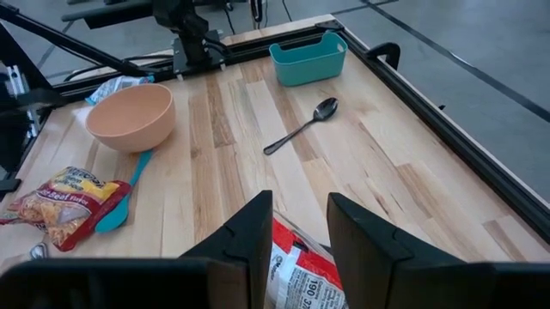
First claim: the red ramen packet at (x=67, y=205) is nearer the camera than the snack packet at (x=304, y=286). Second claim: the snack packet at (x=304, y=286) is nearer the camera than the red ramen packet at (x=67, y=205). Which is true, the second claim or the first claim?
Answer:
the second claim
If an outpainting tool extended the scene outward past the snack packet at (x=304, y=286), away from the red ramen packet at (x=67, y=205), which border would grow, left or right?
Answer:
right
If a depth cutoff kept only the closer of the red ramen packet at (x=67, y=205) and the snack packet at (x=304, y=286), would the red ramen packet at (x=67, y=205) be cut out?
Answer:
yes
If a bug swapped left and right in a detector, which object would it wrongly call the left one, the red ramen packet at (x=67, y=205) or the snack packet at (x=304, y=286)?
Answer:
the snack packet
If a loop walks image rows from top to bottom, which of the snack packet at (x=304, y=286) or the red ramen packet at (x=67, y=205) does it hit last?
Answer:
the snack packet
